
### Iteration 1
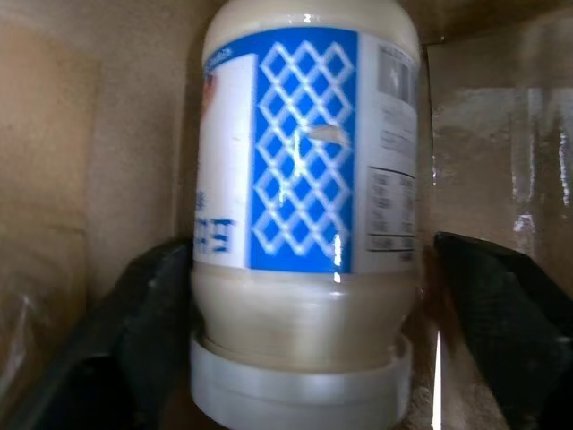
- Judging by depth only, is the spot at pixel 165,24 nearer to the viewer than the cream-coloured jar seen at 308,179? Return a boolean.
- false
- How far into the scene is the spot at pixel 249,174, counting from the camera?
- about 7.3 cm
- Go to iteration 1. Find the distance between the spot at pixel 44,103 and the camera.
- about 7.9 cm

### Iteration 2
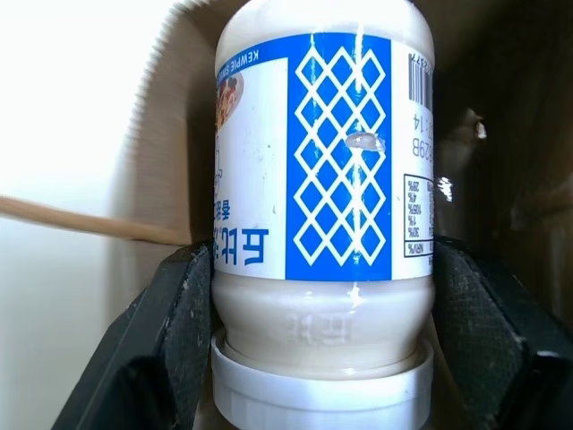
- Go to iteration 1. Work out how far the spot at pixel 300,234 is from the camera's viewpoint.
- about 7.0 cm
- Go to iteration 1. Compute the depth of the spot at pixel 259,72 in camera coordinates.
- about 7.4 cm
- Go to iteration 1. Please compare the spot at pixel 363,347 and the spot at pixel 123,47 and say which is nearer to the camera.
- the spot at pixel 363,347
